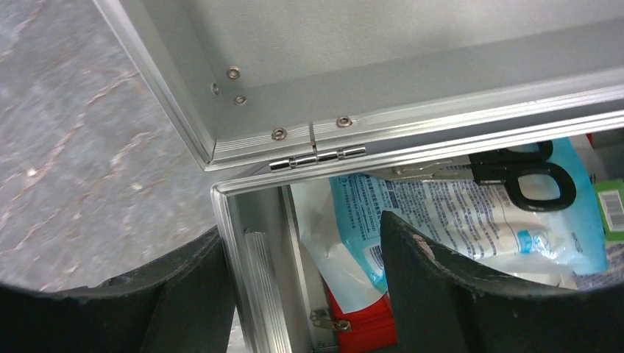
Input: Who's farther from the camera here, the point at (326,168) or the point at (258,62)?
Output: It would be the point at (258,62).
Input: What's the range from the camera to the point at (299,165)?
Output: 0.109 meters, roughly.
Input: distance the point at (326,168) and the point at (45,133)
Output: It comes to 0.235 meters.
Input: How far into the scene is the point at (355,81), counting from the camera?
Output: 0.130 meters.
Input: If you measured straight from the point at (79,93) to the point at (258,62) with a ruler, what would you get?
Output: Roughly 0.165 meters.
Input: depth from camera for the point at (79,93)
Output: Roughly 0.223 meters from the viewpoint.
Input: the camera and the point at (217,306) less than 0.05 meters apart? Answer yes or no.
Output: no
